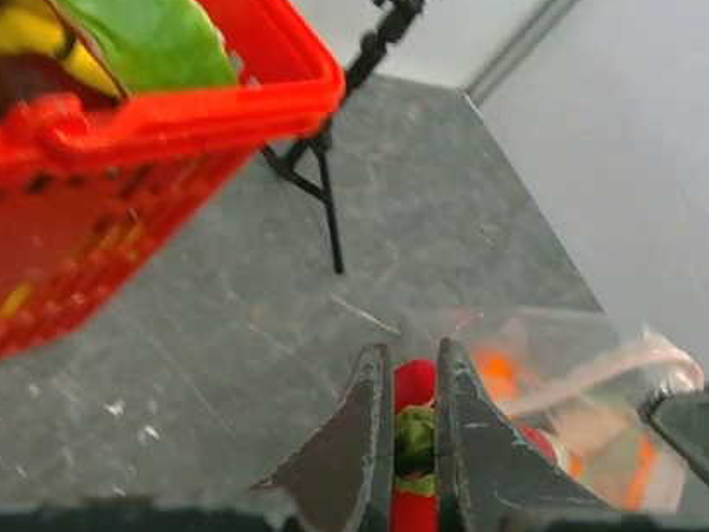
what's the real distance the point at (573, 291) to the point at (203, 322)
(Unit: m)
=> 0.485
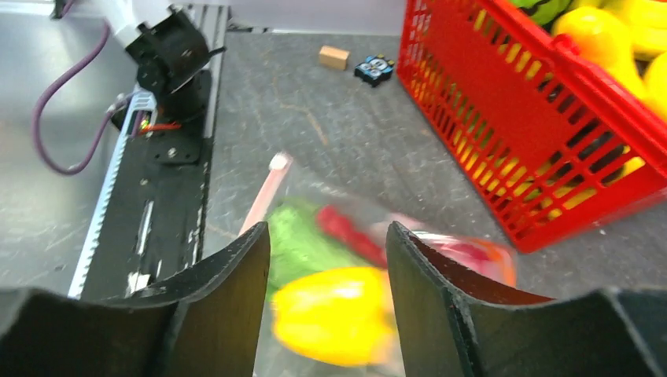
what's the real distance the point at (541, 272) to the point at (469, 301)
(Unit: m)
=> 0.456
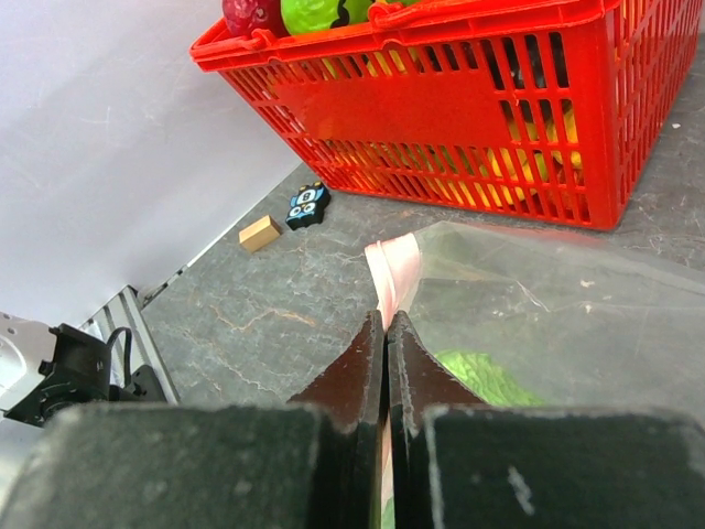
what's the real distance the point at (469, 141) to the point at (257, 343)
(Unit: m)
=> 0.322
